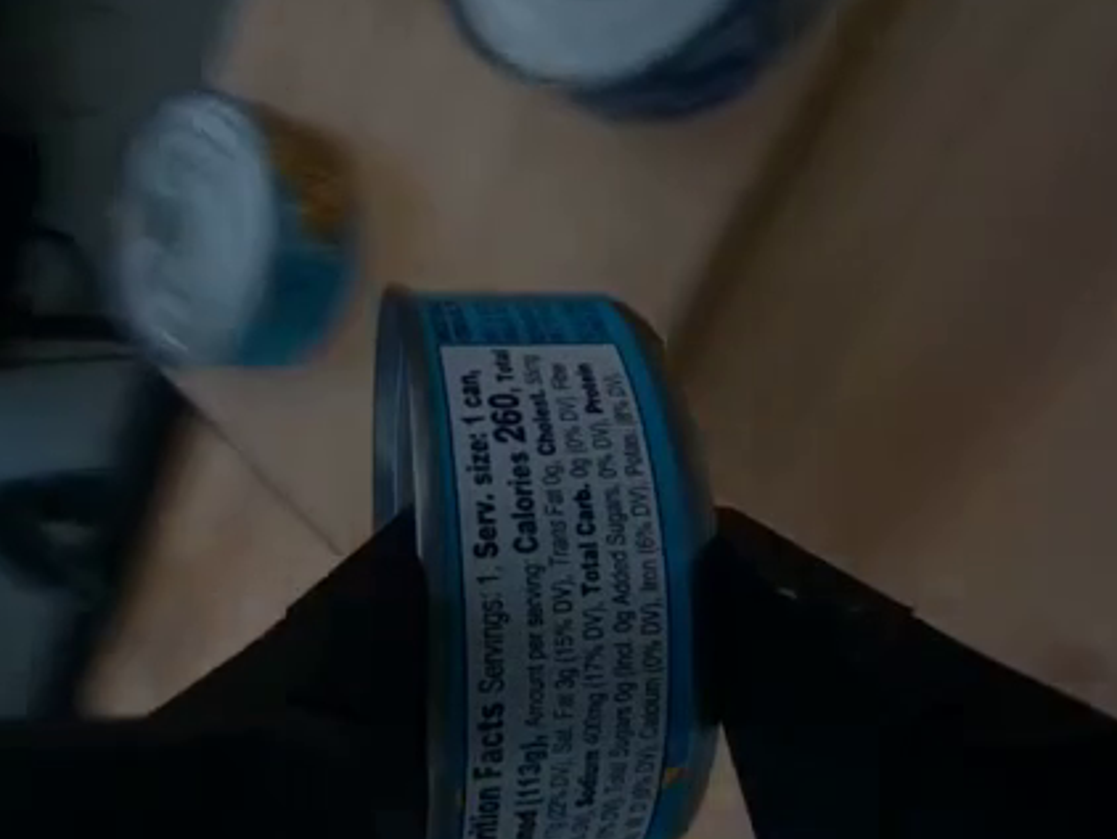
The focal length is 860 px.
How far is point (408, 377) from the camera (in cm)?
10.1
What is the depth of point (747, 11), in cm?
16.6
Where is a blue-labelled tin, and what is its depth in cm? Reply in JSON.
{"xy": [236, 234], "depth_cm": 25.4}
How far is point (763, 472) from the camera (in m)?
0.23
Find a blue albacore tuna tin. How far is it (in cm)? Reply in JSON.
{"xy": [631, 11], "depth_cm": 17.2}
